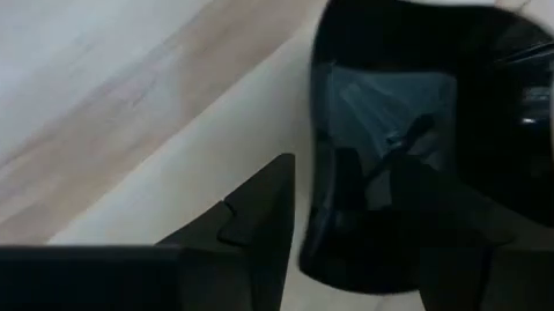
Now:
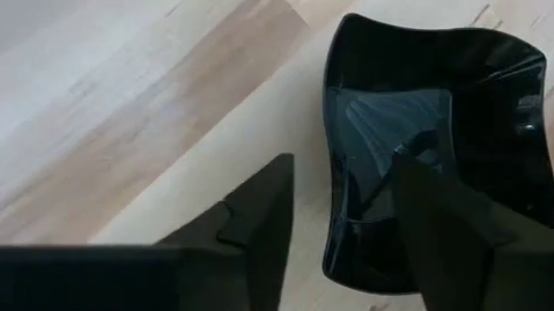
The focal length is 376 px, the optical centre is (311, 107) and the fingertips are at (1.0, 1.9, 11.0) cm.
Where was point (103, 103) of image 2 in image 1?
[108, 61]
